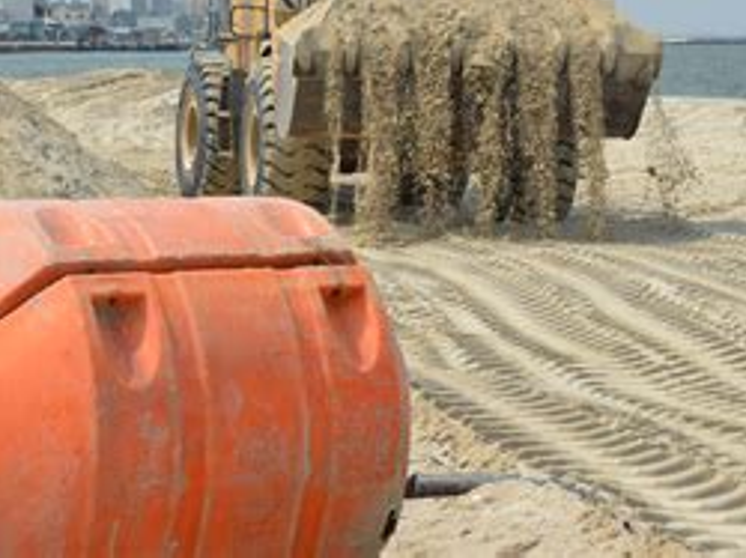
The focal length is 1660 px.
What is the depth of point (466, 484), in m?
4.58
